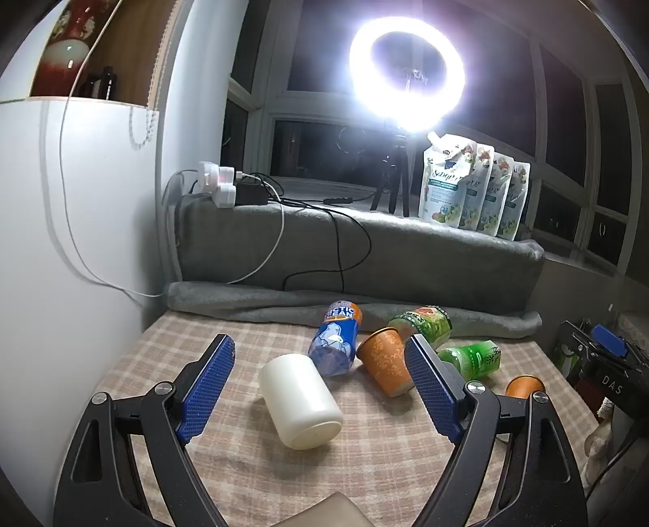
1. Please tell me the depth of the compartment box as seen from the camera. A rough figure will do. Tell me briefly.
I can't find the compartment box in this picture.
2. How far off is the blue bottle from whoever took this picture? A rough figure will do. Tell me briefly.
From the viewpoint of this photo, the blue bottle is 13 in away.
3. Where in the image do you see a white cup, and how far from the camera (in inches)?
(x=300, y=399), 9 in
